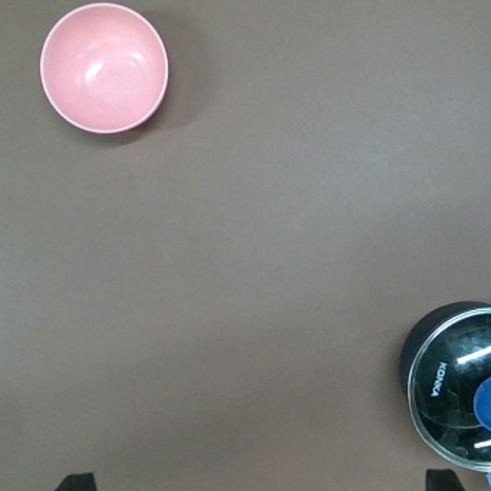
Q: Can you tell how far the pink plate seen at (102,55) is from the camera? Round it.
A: Maybe 25 in.
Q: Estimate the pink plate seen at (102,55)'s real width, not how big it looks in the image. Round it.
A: Just about 5 in.
